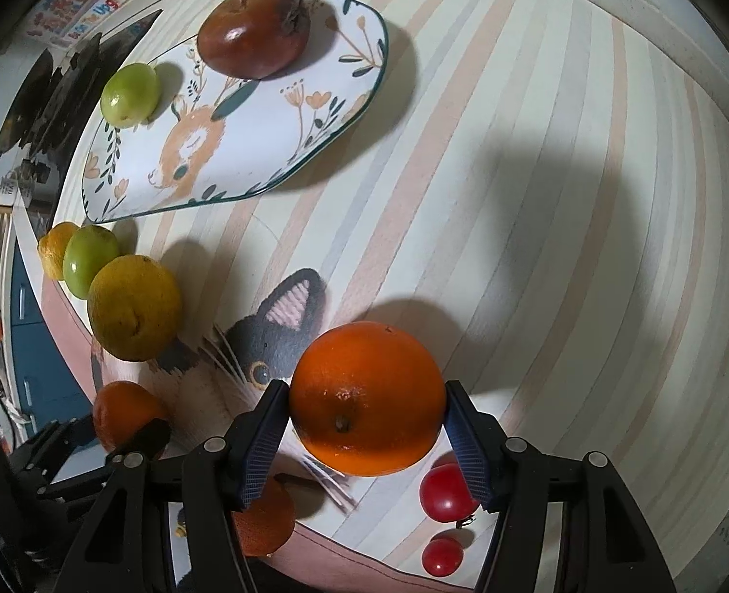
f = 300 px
What depth would a depth sensor at the camera report for the plate near (270, 140)? Round it. Tell me briefly.
=> 14 centimeters, roughly.
What's the depth to the surface at (494, 113)? Round it. Answer in a sentence.
=> The camera is 13 centimeters from the surface at (494, 113).
Check which of the surface at (512, 250) and the surface at (277, 361) is farther from the camera. Answer in a sentence.
=> The surface at (277, 361) is the farther one.
I need to know which is nearer the camera, the surface at (540, 263) or the surface at (207, 159). Tell me briefly.
=> Going with the surface at (540, 263).
What's the distance between the plate near (270, 140) and the surface at (301, 59)? Round it. Tell me briefly.
=> Approximately 6 centimeters.
Is the surface at (301, 59) at less than 9.9 centimeters from the camera? Return a boolean.
=> False
How far apart, point to point, are the surface at (207, 159) and the surface at (224, 346)? Round it. Tell me briefly.
=> Straight line: 11 centimeters.
